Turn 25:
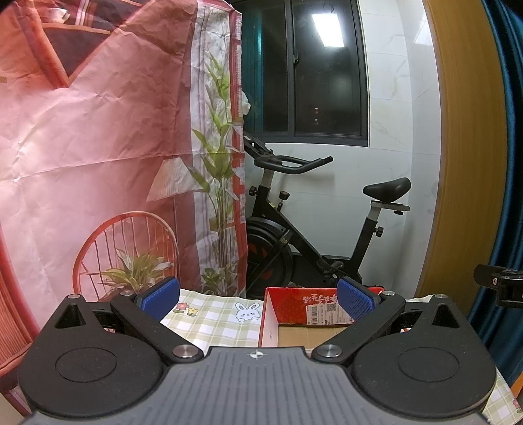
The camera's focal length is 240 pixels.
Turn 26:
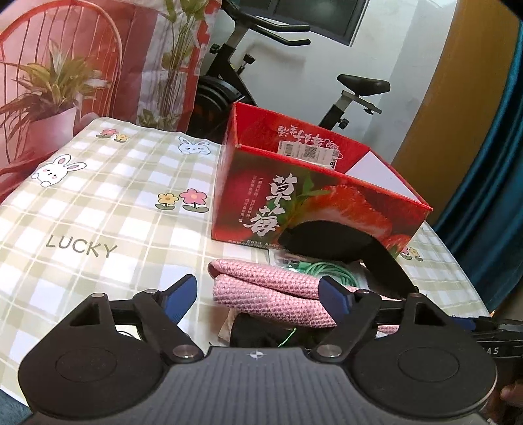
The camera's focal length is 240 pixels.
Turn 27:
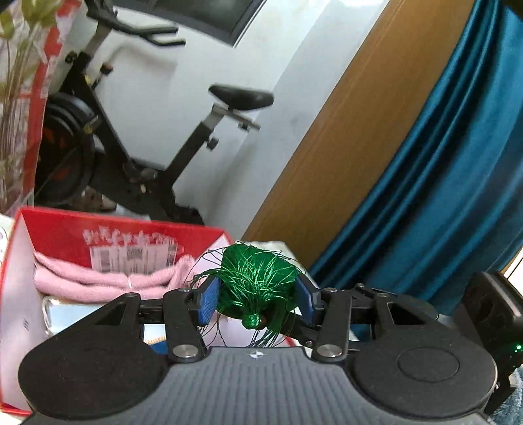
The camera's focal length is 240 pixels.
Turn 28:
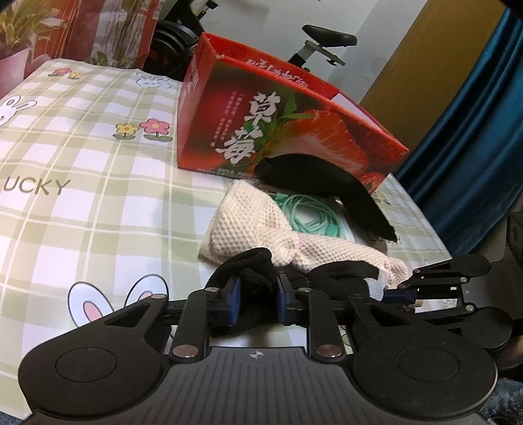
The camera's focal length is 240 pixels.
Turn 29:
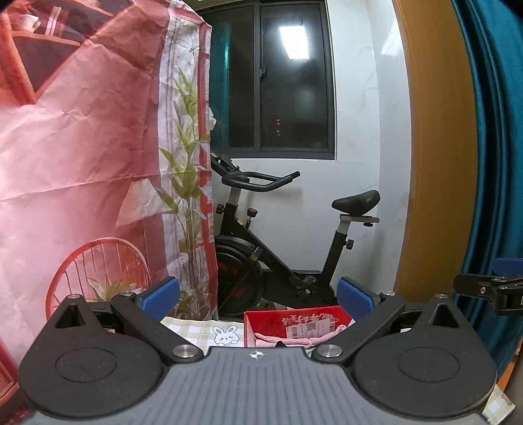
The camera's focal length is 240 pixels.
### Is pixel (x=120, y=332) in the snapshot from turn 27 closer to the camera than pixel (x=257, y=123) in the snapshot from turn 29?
Yes

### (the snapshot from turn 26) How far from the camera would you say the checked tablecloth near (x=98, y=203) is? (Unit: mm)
Roughly 280mm

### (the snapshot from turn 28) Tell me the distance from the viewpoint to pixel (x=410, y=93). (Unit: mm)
Roughly 681mm

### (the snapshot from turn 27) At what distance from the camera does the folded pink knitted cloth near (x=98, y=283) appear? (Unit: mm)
Roughly 252mm

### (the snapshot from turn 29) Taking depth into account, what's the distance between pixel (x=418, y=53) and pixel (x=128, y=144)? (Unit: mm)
Roughly 1087mm

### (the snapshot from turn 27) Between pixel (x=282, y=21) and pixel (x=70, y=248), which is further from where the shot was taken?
Pixel (x=282, y=21)

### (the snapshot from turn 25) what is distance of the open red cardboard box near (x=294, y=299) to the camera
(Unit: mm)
Roughly 592mm

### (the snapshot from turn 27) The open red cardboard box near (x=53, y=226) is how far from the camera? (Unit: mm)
Roughly 224mm

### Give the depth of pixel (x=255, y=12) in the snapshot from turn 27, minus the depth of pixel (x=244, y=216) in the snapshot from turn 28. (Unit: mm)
714mm

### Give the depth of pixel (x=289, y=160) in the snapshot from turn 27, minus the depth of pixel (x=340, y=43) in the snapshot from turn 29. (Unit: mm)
-458mm

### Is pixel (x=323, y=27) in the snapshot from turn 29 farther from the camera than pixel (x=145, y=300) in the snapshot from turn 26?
Yes

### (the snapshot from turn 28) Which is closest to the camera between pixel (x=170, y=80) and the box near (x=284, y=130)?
The box near (x=284, y=130)

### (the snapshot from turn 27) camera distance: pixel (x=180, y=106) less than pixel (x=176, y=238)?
No

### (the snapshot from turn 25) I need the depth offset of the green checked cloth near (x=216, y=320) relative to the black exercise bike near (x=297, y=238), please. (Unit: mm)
Roughly -675mm

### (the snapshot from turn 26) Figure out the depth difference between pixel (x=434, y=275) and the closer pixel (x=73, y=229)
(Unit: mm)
Roughly 163mm

